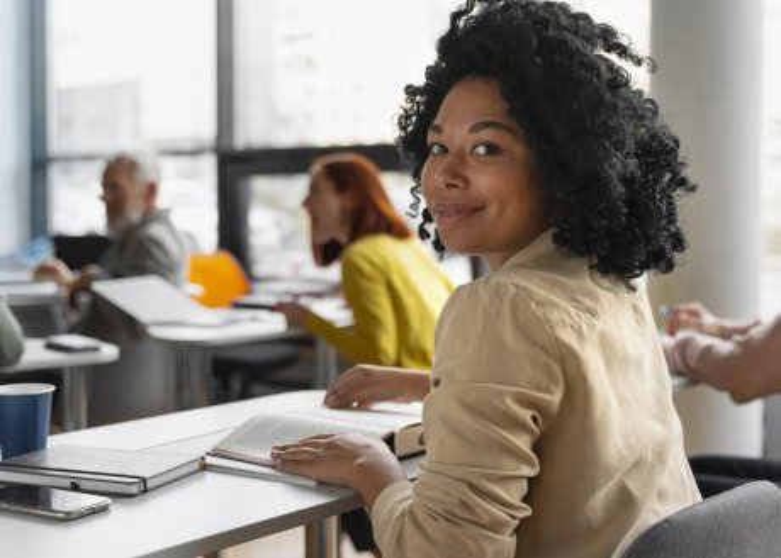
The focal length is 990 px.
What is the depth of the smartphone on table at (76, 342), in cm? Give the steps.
Edges: (44, 343), (100, 343)
Physical size ≈ 17.9 cm
Apparent size = 100 − 44 = 56 px
Depth = focal length × physical size ÷ apparent size = 990 × 17.9 ÷ 56 = 316.4 cm
